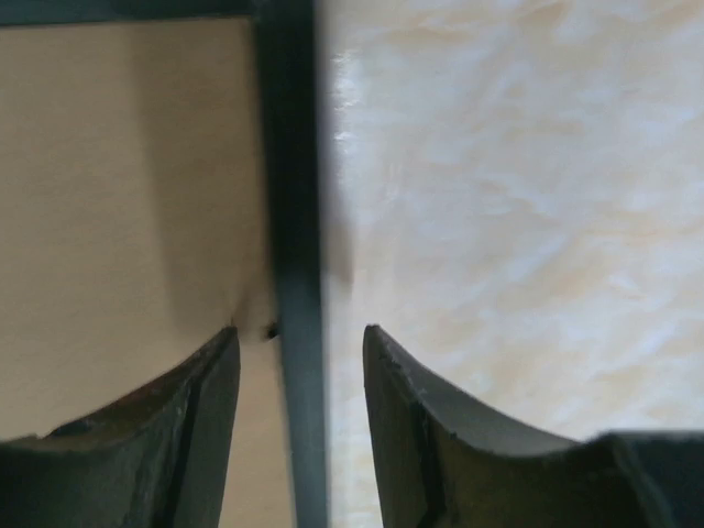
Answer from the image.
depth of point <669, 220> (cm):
18
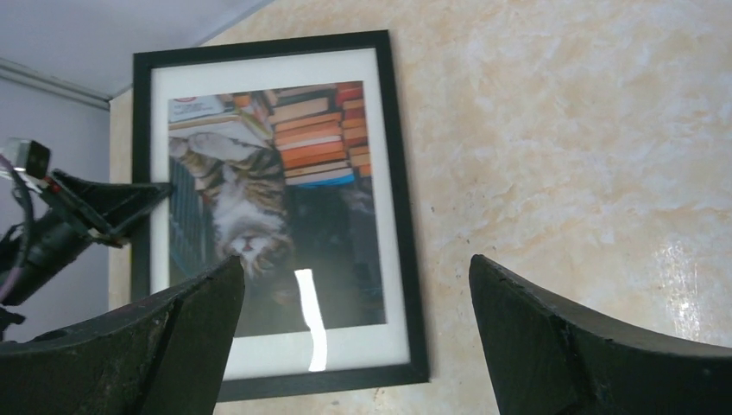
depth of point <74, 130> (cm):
83
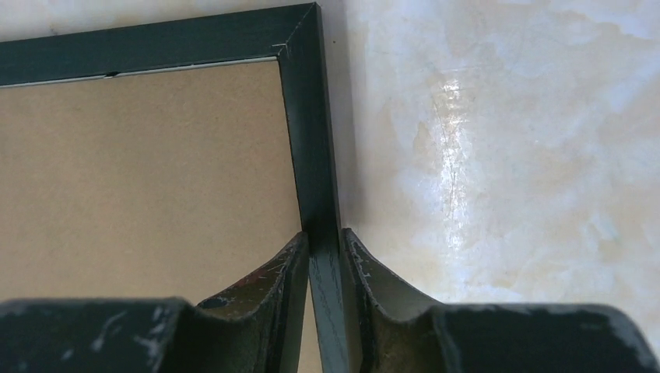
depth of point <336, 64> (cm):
13
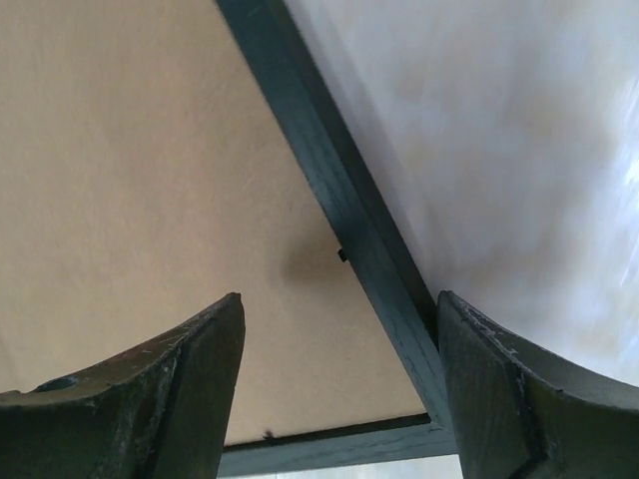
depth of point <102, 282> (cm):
23
